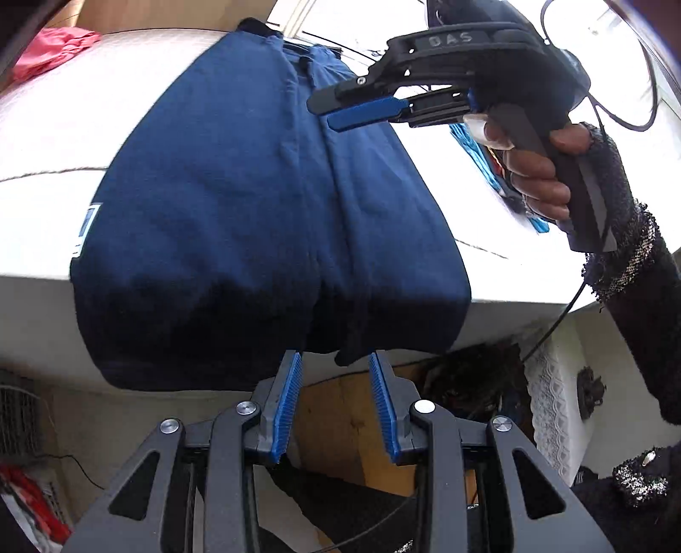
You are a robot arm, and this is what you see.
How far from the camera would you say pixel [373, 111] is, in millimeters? 119 mm
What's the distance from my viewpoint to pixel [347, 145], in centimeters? 18.3 cm
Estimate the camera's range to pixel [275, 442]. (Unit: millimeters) 63 mm
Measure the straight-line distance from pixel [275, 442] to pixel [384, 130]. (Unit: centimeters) 27.0 cm
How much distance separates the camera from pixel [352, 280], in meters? 0.140 m
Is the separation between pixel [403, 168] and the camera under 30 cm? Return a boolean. True
